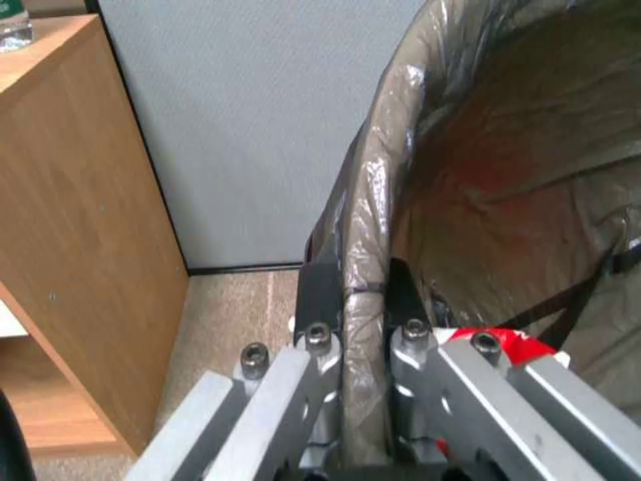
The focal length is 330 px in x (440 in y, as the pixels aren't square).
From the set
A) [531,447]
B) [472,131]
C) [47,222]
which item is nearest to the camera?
[531,447]

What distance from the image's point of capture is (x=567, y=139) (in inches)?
7.58

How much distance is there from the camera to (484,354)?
0.300ft

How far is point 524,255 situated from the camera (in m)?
0.232

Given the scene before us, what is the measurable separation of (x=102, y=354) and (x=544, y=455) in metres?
0.555

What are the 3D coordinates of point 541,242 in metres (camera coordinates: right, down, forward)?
(0.156, 0.001, 0.227)

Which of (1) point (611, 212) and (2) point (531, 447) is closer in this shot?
(2) point (531, 447)

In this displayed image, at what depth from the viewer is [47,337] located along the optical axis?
1.243ft

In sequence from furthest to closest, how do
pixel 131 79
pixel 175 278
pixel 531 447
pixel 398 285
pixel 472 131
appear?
1. pixel 175 278
2. pixel 131 79
3. pixel 472 131
4. pixel 398 285
5. pixel 531 447

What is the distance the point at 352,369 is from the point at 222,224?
0.670 m

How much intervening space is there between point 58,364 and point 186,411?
45.3 centimetres

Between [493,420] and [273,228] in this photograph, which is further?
[273,228]

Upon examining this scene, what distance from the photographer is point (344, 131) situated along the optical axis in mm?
601

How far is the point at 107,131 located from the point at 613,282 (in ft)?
1.976

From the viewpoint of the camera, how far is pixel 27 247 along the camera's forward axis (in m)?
0.354

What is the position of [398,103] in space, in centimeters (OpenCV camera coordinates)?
(2.7, -3.5, 11.0)

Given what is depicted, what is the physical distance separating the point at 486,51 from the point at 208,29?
48.5 cm

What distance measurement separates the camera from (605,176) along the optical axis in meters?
0.200

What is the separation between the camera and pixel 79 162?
0.434 meters

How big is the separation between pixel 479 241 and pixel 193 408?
0.689ft

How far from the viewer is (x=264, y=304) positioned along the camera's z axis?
0.739 metres

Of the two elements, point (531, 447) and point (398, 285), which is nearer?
point (531, 447)

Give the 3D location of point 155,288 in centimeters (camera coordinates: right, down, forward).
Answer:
(-31.2, 6.9, 62.4)
